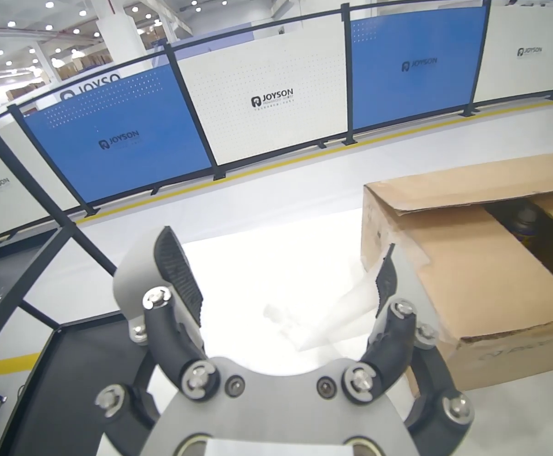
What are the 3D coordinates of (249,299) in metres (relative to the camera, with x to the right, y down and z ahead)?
(-0.050, 0.134, 0.406)

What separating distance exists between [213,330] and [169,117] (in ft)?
7.259

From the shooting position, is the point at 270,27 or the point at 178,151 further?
the point at 178,151

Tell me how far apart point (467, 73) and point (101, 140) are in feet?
12.555

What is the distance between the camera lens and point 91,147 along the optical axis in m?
2.024

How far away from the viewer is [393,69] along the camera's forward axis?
2081 mm

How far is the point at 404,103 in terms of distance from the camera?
2.301 metres

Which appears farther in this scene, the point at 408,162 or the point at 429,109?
the point at 429,109

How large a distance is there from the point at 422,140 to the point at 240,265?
2457 mm

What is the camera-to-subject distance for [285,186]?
77.40 inches

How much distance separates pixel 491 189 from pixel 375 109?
2.525 meters

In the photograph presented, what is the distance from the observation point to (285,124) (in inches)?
87.91

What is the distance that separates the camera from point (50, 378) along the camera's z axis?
0.574 m

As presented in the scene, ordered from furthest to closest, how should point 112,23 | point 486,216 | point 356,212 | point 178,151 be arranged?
point 112,23 → point 178,151 → point 356,212 → point 486,216

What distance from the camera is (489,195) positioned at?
8.45 inches

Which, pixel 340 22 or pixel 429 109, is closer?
pixel 340 22

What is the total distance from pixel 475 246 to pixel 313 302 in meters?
0.241

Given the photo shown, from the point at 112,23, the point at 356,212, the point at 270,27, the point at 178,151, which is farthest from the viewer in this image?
the point at 112,23

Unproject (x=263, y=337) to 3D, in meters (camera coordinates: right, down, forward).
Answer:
(-0.021, 0.176, 0.343)

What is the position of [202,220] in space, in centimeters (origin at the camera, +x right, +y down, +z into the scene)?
(-61.2, -6.1, 182.0)

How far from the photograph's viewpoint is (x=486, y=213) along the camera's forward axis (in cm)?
23.6

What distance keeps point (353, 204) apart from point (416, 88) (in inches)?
67.57

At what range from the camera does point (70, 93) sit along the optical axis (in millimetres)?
1750
